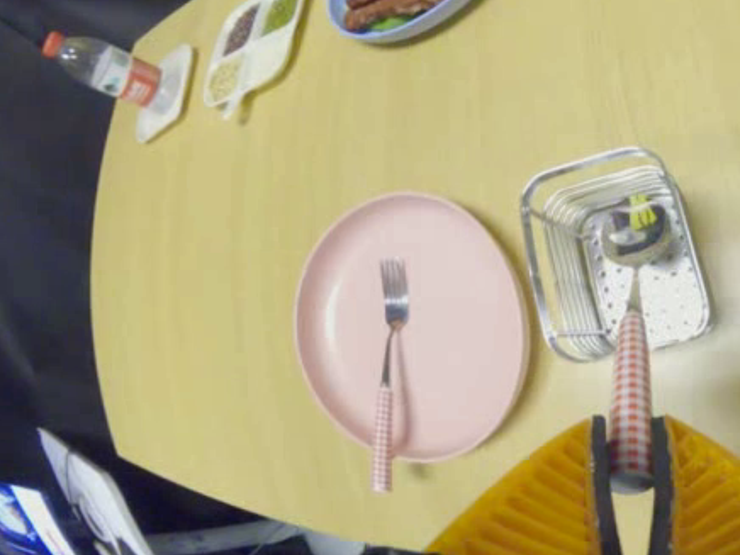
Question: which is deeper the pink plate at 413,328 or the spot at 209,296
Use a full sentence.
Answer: Of the pink plate at 413,328 and the spot at 209,296, the one sitting further away is the spot at 209,296.

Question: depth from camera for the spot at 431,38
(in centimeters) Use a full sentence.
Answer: In camera coordinates, the spot at 431,38 has a depth of 43.6 centimeters.

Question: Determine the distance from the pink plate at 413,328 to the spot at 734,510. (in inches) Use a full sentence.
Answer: A straight line from the pink plate at 413,328 to the spot at 734,510 would be 12.2 inches long.

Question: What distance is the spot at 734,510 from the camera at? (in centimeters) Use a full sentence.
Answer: The spot at 734,510 is at a depth of 8.2 centimeters.

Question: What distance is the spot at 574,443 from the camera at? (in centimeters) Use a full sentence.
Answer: The spot at 574,443 appears at a camera distance of 12.6 centimeters.

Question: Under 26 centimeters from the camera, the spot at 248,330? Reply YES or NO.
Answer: NO

